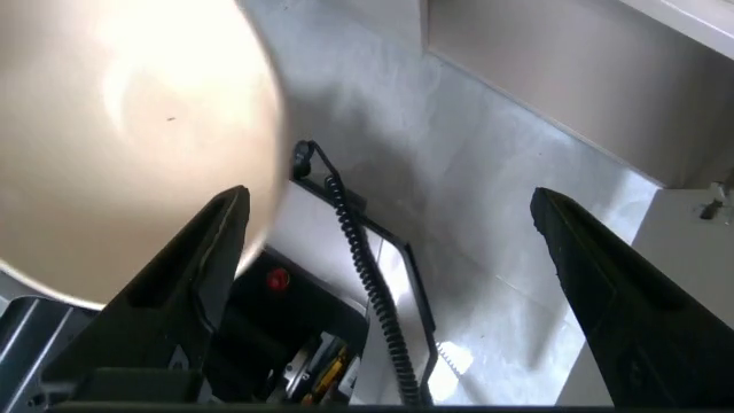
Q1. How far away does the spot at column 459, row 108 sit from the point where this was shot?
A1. 66.0 centimeters

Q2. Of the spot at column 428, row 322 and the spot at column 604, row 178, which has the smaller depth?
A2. The spot at column 428, row 322

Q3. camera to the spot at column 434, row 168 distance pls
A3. 67.4 centimeters

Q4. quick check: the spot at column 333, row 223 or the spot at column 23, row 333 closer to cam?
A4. The spot at column 23, row 333

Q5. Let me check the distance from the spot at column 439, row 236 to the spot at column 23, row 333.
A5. 56.2 centimeters

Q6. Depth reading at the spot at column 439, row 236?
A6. 68.0 centimeters

